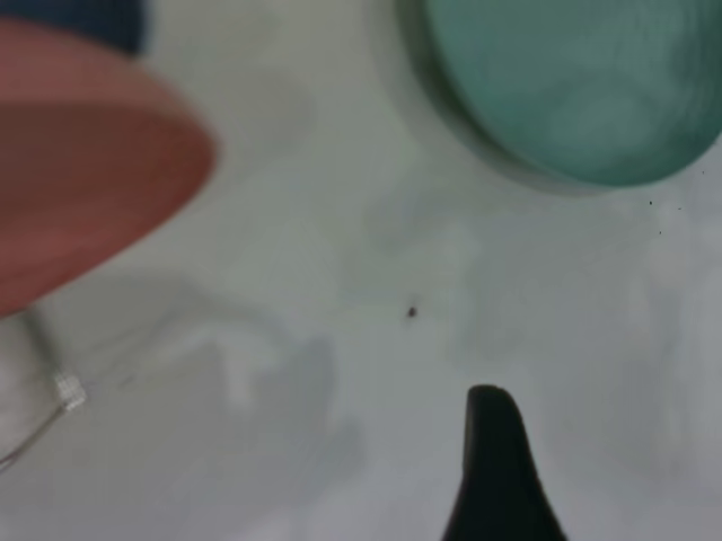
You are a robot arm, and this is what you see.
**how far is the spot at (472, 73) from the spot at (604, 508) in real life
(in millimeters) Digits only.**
224

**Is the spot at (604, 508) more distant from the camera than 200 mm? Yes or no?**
Yes.

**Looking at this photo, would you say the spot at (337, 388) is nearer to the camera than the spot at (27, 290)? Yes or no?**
No.

